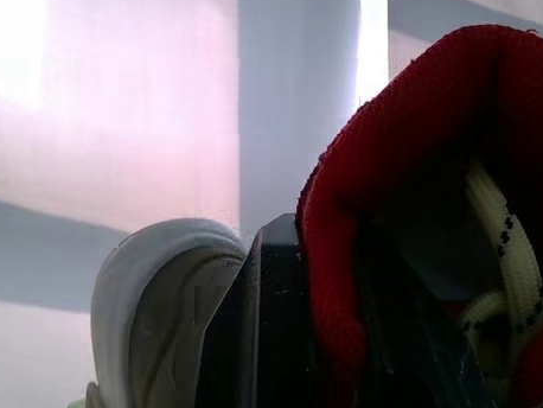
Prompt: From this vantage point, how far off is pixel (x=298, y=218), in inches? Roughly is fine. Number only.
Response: 3

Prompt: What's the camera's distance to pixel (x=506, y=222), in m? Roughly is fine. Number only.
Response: 0.07

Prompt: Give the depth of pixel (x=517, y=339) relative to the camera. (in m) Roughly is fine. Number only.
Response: 0.07

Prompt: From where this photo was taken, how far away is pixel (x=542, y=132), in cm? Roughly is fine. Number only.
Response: 7

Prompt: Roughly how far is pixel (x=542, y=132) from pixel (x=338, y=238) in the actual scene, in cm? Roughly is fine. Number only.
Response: 3

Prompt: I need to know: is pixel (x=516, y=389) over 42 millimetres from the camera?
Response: yes

